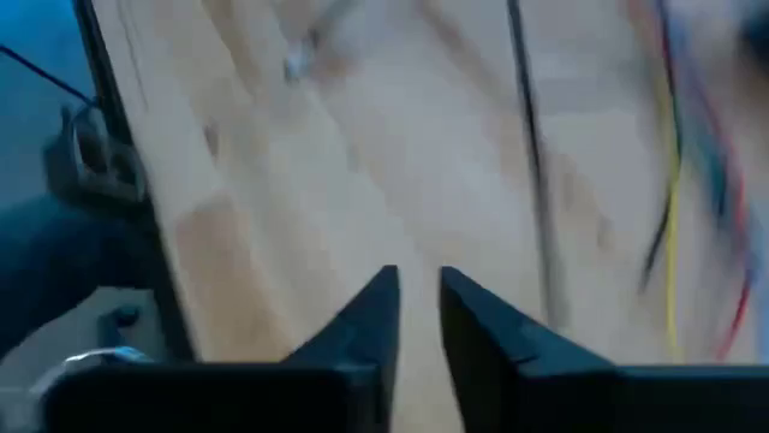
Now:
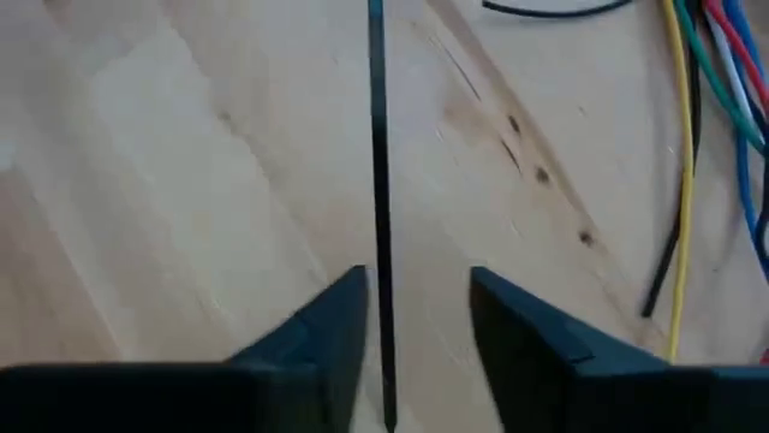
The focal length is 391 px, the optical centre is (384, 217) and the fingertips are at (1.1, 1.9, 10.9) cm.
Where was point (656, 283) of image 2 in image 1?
[652, 253]
